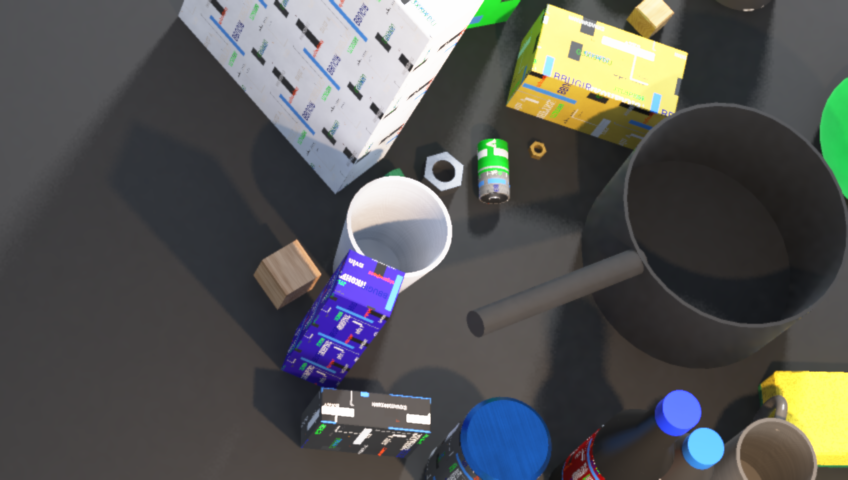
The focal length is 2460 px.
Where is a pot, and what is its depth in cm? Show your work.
Pixel: (705, 238)
Edges: (598, 195), (755, 351)
Apparent size = √((755 − 598)² + (351 − 195)²) = 221 px
Actual size ≈ 18.5 cm
Depth = focal length × actual size ÷ apparent size = 2460 × 18.5 ÷ 221 = 205.9 cm
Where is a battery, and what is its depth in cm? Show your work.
Pixel: (493, 171)
Edges: (492, 139), (494, 203)
Apparent size = √((494 − 492)² + (203 − 139)²) = 64 px
Actual size ≈ 5.5 cm
Depth = focal length × actual size ÷ apparent size = 2460 × 5.5 ÷ 64 = 211.4 cm
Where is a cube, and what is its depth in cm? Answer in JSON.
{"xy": [650, 17], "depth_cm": 217.9}
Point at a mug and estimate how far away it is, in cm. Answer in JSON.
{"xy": [768, 449], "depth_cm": 203.0}
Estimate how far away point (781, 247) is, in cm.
215.5
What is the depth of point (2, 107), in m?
2.011
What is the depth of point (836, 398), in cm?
207.5
